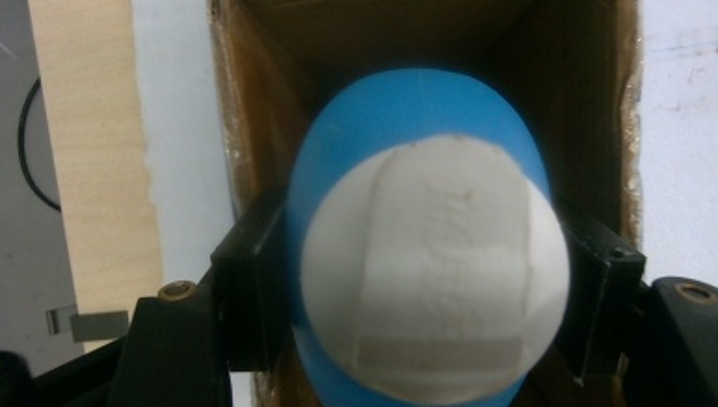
From the camera's point of view, is the surface at <43, 134> or the broad white cap at <434, 292> farther away? Format: JSON
Answer:
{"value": "surface at <43, 134>"}
Determine whether the surface at <436, 12> is located at a distance greater than 3 inches from the camera. Format: JSON
Answer:
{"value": true}
quick check: the surface at <423, 13> or the surface at <713, 58> closer to cam? Format: JSON
Answer:
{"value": "surface at <423, 13>"}
For the log: distance between the surface at <687, 199> and the broad white cap at <434, 292> (inches)? Format: JSON
Answer:
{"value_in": 10.6}
